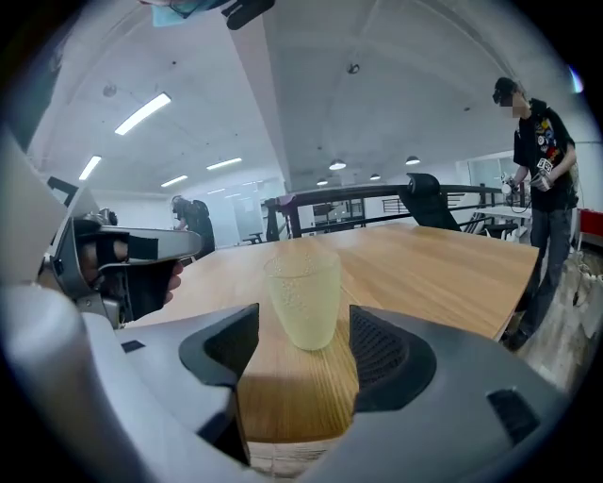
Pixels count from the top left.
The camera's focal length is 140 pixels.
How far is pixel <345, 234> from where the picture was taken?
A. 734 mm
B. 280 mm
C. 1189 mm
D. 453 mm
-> A
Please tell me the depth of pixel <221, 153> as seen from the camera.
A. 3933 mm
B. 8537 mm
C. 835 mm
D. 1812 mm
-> A
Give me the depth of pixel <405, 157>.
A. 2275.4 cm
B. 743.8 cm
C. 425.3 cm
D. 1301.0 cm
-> C
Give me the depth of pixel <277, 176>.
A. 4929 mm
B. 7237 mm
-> A
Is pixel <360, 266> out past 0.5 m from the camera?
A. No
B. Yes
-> A
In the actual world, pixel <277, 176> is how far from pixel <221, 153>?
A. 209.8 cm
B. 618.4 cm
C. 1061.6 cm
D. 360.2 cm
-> A
